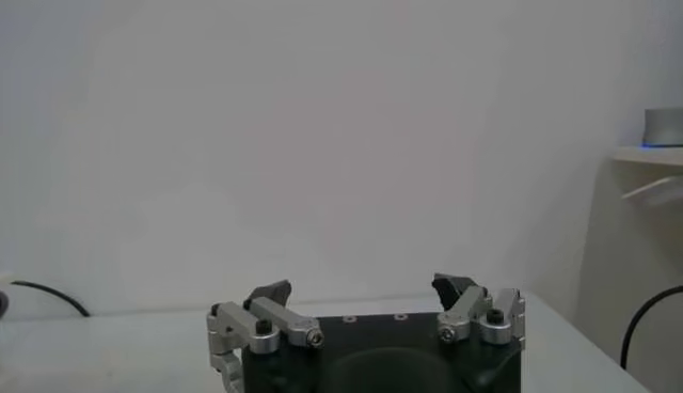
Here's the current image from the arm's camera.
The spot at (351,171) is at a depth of 52.5 centimetres.
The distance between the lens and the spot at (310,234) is 54.6 centimetres.
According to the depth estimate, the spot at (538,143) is 51.0 centimetres from the camera.
